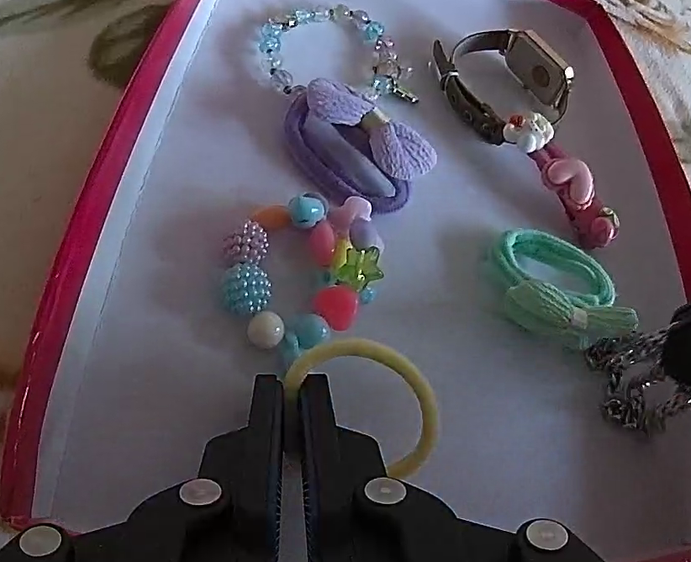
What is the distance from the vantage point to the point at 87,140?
0.147 meters

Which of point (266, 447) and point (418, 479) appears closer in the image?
point (266, 447)

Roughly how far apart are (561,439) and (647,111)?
0.167 meters

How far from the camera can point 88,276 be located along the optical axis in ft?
0.391

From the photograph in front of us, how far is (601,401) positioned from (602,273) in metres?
0.043

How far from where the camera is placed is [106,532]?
0.071m

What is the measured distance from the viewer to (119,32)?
0.557ft

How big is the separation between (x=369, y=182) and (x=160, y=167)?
0.066 m

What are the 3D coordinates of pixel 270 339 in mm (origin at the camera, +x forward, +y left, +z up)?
(132, 19, -15)

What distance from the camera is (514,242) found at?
0.169 meters

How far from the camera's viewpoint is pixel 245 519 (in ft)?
0.251

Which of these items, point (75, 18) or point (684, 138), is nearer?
point (75, 18)

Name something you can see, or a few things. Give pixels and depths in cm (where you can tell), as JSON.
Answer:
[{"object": "red box", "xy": [79, 240], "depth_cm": 11.0}, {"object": "coloured bead bracelet", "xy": [289, 274]}, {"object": "green hair tie", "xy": [556, 285]}, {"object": "watch", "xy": [511, 79], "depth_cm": 22.2}, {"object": "pink clip", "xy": [576, 190], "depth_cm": 17.9}, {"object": "purple bow tie", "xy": [354, 148]}]

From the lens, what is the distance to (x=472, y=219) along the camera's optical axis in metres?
0.177

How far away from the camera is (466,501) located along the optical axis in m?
0.132

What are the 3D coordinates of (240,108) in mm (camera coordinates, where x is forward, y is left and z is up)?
(170, 36, 59)

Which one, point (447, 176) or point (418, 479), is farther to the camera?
point (447, 176)

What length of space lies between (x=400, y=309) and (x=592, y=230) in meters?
0.085
